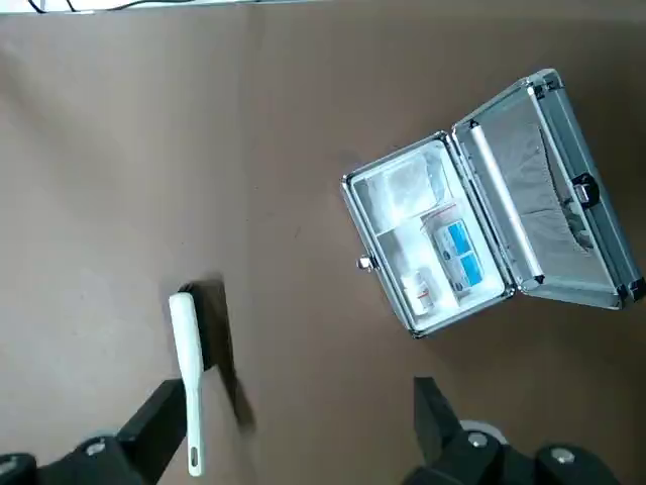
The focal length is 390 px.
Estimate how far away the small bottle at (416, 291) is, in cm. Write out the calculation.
True size ≈ 5.8 cm
Edge pixels: (410, 274), (424, 313)
Size in pixels = √((424 - 410)² + (313 - 274)²) = 41 px
Depth = focal length × true size / size in pixels = 390 × 5.8 / 41 = 55.2 cm
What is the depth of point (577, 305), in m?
0.660
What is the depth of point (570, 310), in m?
0.661
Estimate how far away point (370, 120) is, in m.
0.648
